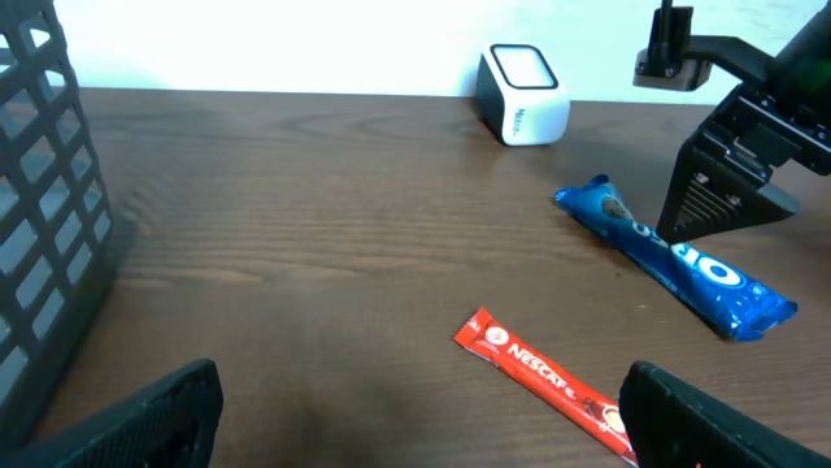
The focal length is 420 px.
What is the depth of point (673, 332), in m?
0.32
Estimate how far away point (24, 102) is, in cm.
19.1
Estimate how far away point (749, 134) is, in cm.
24.1
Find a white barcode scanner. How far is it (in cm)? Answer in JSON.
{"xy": [523, 103], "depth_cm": 48.1}
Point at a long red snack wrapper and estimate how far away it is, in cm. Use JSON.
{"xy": [483, 337], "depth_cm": 28.3}
